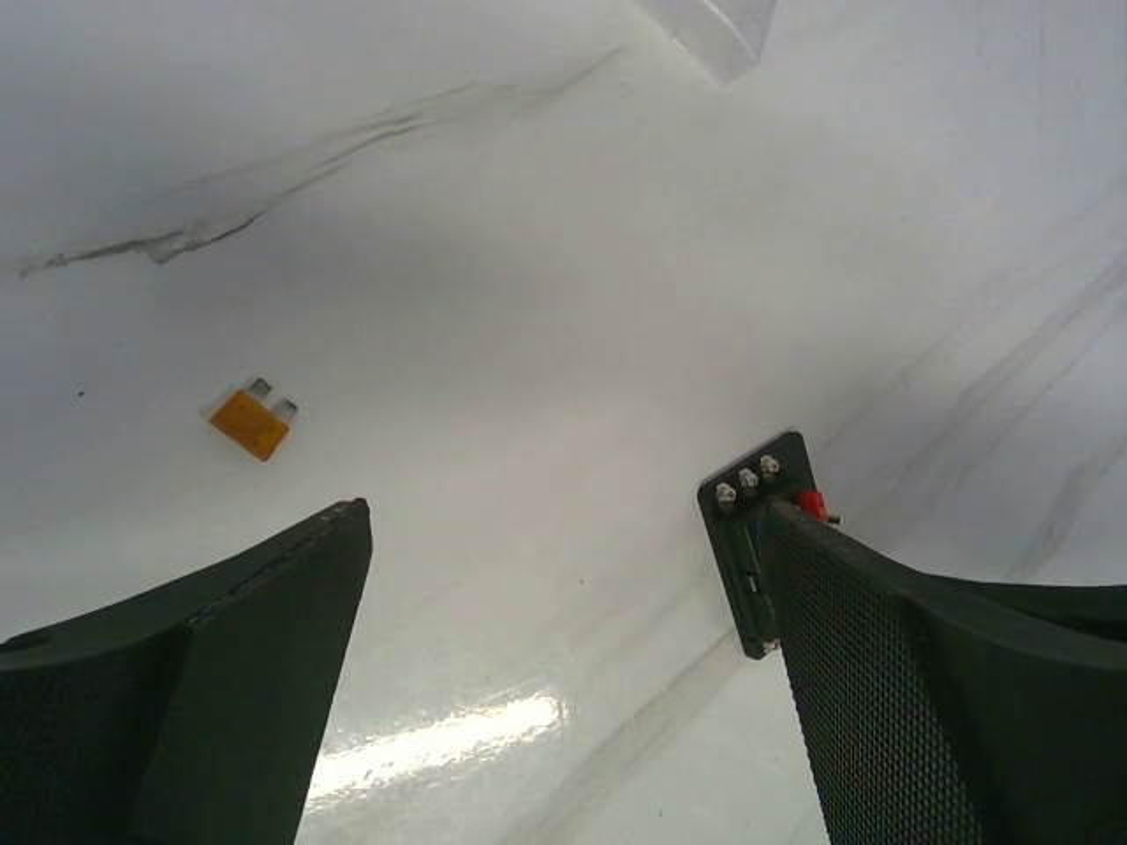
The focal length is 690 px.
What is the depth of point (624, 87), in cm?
27.5
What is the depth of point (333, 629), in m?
0.13
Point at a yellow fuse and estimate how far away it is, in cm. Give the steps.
Pixel: (256, 426)
Edges: (230, 397), (284, 437)
Apparent size = √((284 − 230)² + (437 − 397)²) = 67 px
True size ≈ 1.8 cm
Depth = focal length × true size ÷ apparent size = 690 × 1.8 ÷ 67 = 18.5 cm
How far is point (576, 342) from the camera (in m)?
0.26
